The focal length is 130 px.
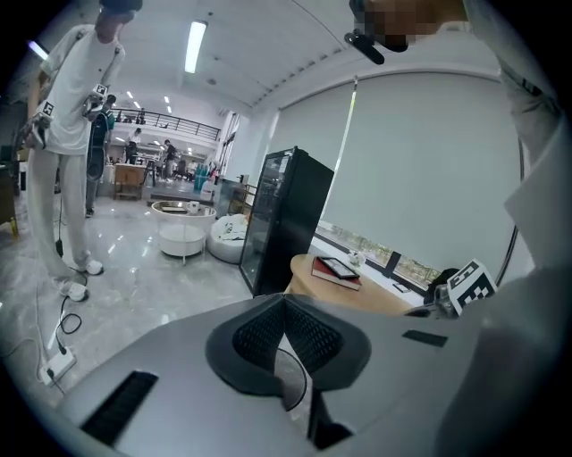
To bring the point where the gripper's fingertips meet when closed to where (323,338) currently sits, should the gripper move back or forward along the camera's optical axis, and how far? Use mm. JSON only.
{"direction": "back", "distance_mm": 45}

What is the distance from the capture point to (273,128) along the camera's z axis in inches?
95.85

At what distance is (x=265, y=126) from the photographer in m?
2.369

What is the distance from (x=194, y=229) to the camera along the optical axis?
123.2 centimetres

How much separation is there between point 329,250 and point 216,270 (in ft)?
3.489

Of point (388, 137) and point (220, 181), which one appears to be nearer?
point (388, 137)

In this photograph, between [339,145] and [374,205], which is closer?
[374,205]

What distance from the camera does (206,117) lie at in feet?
14.458

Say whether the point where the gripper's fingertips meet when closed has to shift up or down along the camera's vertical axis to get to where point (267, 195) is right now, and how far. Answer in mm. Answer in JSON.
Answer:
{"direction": "up", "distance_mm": 291}

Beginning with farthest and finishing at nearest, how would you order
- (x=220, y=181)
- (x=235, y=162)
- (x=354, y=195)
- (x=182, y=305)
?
(x=235, y=162) > (x=220, y=181) > (x=354, y=195) > (x=182, y=305)

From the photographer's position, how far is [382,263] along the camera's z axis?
3.506 ft

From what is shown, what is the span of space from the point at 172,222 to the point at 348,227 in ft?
5.022

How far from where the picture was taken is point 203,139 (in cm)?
479.4

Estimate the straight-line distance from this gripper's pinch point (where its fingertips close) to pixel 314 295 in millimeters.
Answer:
432

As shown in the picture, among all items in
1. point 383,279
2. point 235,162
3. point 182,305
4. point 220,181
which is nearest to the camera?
point 182,305

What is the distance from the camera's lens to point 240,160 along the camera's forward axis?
3.109m

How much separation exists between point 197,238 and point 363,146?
1.851 m

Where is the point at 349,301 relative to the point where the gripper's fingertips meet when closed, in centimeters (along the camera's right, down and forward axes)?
(26.0, 23.3, 37.0)

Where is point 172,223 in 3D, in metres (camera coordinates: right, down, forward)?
(-0.894, -0.058, 0.917)

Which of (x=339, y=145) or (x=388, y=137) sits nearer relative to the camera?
(x=388, y=137)

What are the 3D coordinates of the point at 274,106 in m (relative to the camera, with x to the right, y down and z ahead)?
(-0.168, -2.632, 2.268)

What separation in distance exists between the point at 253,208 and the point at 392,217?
1.138 meters

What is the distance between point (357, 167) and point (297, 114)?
1630mm

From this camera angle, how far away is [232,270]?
3.870 ft

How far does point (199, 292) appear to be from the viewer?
2.681 ft

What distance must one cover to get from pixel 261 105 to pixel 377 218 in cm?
346.5

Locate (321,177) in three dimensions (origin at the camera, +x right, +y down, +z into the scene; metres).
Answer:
(0.255, -0.356, 0.844)
